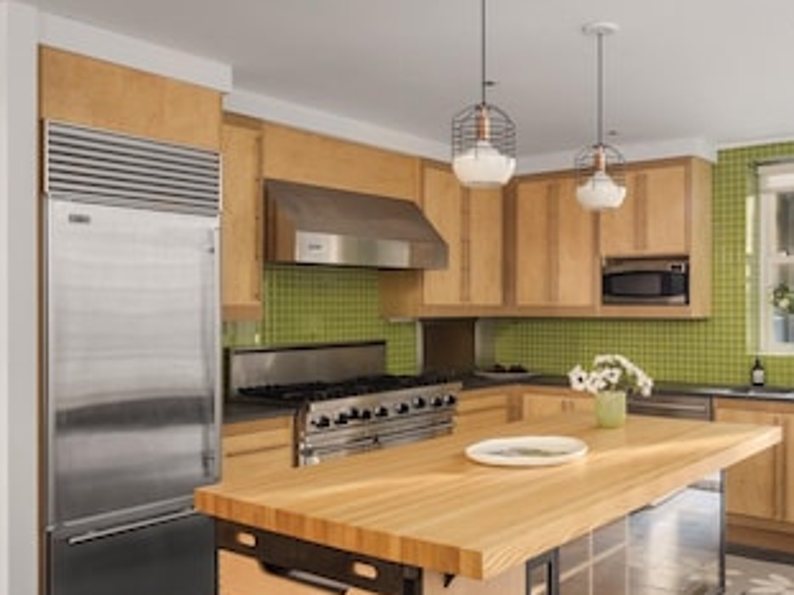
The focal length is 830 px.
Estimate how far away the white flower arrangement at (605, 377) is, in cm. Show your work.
Edge pixels: (567, 377), (654, 381)
True size ≈ 35.6 cm
Size in pixels = sqrt((654 - 567)^2 + (381 - 377)^2) = 87 px
Depth = focal length * true size / size in pixels = 830 * 35.6 / 87 = 339.6 cm
